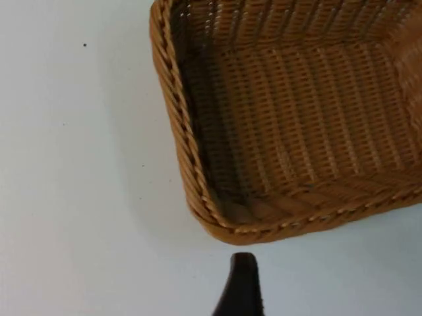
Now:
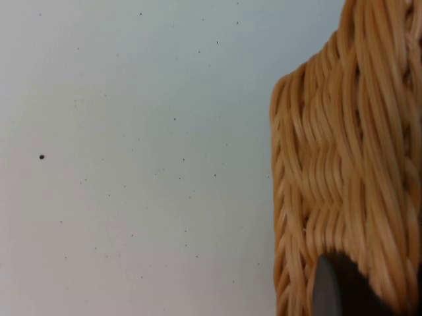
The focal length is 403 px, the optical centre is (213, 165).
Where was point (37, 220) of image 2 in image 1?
[98, 85]
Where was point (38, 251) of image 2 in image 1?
[101, 104]
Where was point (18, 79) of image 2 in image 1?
out of view
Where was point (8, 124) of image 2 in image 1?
[75, 27]
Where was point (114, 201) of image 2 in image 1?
[147, 74]
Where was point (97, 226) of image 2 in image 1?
[137, 90]
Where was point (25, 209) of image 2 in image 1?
[90, 79]
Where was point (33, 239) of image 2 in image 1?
[97, 97]
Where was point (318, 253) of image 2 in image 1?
moved
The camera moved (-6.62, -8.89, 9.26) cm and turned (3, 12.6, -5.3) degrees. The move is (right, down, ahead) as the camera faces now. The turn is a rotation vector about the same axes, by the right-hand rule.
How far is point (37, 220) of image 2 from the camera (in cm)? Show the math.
Same point in image 1: (98, 85)
Lens distortion: small
Corrected for the turn = (98, 85) rotated by (-3, -12.6, 5.3) degrees = (4, 85)
Shift in y = 85 - 220 = -135 px
Pixels from centre = 85 - 165 = -80 px
Depth = (focal length * move down - pixels from centre * move ahead) / shift = (403 * (-8.89) - (-80) * 9.26) / (-135) = (-3582.67 - (-740.8)) / (-135) = -2841.87 / (-135) = 21.1 cm
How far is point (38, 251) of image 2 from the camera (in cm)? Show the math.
Same point in image 1: (101, 104)
Lens distortion: small
Corrected for the turn = (101, 104) rotated by (-3, -12.6, 5.3) degrees = (5, 106)
Shift in y = 106 - 251 = -145 px
Pixels from centre = 106 - 165 = -59 px
Depth = (focal length * move down - pixels from centre * move ahead) / shift = (403 * (-8.89) - (-59) * 9.26) / (-145) = (-3582.67 - (-546.34)) / (-145) = -3036.33 / (-145) = 20.9 cm
